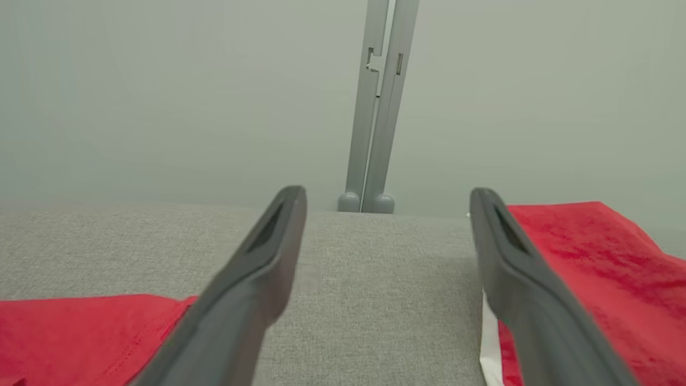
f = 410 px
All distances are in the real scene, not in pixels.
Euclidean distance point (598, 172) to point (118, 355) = 0.84 m
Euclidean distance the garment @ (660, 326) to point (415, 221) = 0.26 m
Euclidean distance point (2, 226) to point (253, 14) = 0.42 m
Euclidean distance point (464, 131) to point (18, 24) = 0.71 m
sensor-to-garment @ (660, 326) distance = 0.25 m
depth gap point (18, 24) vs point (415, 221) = 0.13 m
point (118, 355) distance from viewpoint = 0.25 m
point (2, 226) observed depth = 0.38 m
